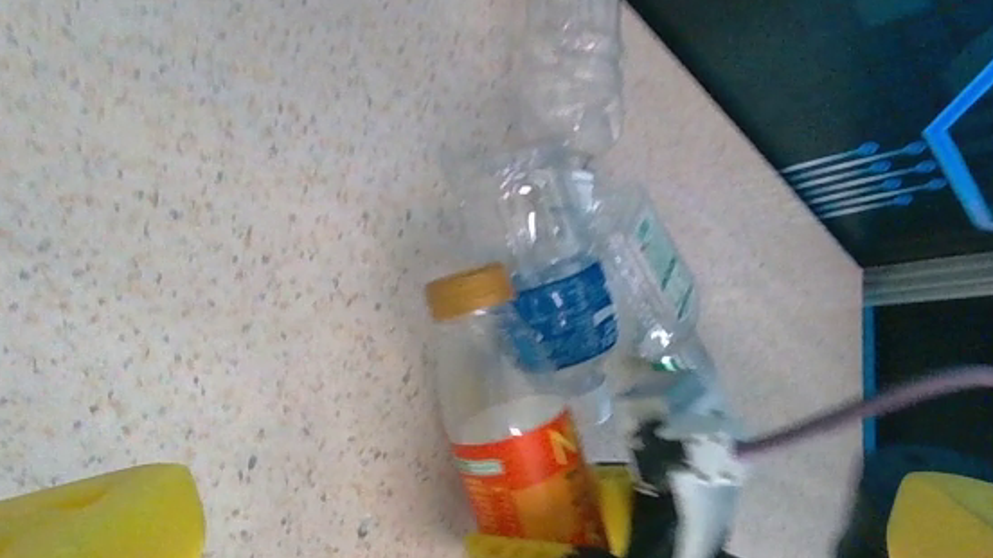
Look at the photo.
Scanning upward from the bottom edge of the image, which of the orange juice bottle at 513,456 or the green label at 657,267 do you hit last?
(A) the green label
(B) the orange juice bottle
(A)
After mirroring the image left-to-right, which would appear higher, the green label at 657,267 or the orange juice bottle at 513,456?
(A) the orange juice bottle
(B) the green label
(B)
